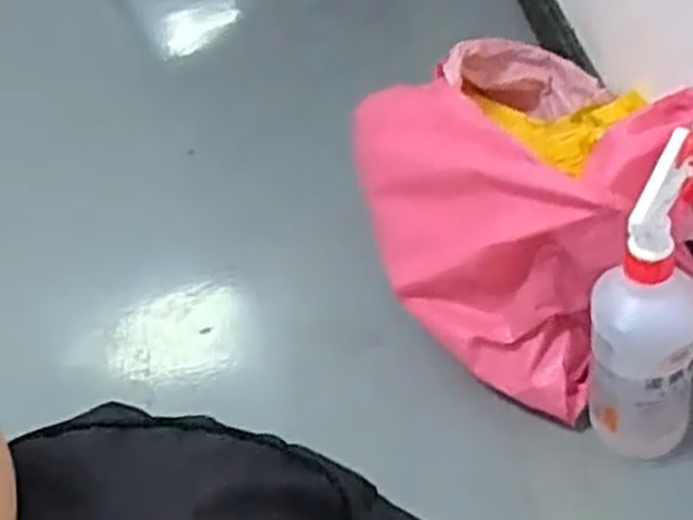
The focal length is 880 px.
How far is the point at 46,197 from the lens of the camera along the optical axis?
1.528m

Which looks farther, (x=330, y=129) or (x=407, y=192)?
(x=330, y=129)

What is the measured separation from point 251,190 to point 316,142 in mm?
134

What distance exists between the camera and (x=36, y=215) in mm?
1510

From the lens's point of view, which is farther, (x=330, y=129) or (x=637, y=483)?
(x=330, y=129)

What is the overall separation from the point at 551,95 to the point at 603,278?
1.201ft

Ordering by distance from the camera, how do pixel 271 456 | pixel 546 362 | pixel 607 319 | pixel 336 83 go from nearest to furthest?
1. pixel 271 456
2. pixel 607 319
3. pixel 546 362
4. pixel 336 83

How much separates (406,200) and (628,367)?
25.9 cm

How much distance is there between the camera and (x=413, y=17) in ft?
4.449

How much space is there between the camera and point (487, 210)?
2.247 ft

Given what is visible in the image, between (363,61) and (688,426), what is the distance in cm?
80.6

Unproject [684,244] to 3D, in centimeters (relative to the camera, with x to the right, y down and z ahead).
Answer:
(24.9, -1.1, 65.1)

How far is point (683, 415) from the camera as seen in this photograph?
0.685 meters

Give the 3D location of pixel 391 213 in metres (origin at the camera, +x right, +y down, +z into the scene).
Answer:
(0.041, -0.042, 0.806)

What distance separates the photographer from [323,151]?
4.698 ft

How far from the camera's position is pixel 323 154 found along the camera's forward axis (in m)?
1.434

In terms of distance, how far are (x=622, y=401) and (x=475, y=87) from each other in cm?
36.8

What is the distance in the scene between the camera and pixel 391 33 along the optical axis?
1340mm

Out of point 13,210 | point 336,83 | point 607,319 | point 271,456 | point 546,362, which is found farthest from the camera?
point 13,210

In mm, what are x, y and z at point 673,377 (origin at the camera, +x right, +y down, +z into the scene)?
(232, 83, 623)

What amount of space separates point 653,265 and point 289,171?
37.58 inches

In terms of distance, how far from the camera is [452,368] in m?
0.766
